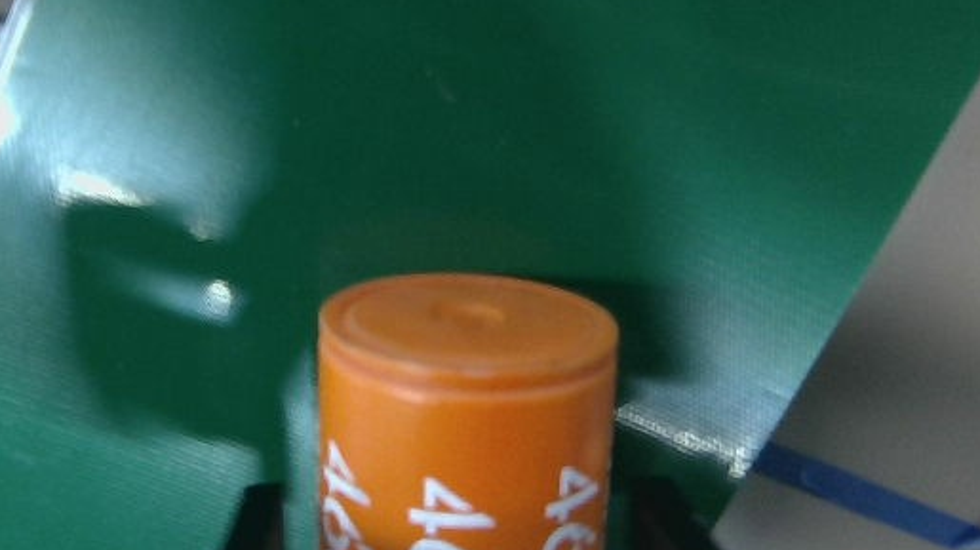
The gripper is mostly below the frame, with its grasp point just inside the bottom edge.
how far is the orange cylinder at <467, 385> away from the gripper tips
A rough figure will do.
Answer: 6 cm.
